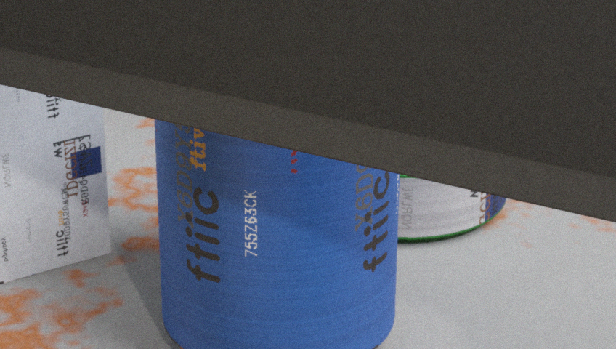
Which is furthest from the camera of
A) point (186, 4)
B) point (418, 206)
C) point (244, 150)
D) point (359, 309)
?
point (418, 206)

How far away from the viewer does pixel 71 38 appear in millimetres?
417

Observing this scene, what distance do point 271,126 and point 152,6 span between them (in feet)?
0.140

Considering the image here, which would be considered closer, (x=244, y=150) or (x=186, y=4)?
(x=186, y=4)

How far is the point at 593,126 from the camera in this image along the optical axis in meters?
0.357

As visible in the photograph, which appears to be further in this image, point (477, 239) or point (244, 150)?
point (477, 239)

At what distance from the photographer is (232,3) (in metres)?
0.389

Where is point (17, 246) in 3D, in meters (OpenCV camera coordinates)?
(-0.106, 0.026, 0.581)

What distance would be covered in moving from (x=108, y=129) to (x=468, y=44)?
1.207ft

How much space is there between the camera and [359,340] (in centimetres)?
52.6

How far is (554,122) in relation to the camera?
36.1 centimetres

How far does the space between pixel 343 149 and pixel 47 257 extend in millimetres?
228

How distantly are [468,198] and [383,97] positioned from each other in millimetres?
236

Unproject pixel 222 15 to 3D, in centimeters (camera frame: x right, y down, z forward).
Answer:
(-2.1, -3.9, 39.2)

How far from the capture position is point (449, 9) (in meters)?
0.362

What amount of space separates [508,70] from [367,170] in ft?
0.472

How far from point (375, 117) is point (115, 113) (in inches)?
14.12

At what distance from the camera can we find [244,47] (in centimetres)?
39.3

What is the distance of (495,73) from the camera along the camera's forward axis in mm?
363

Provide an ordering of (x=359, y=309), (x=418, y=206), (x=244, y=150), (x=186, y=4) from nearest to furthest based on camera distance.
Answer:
(x=186, y=4) → (x=244, y=150) → (x=359, y=309) → (x=418, y=206)

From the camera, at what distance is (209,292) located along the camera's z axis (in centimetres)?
51.3

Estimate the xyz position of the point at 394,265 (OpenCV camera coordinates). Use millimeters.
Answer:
(29, 31, 537)

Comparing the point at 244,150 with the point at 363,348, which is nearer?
the point at 244,150
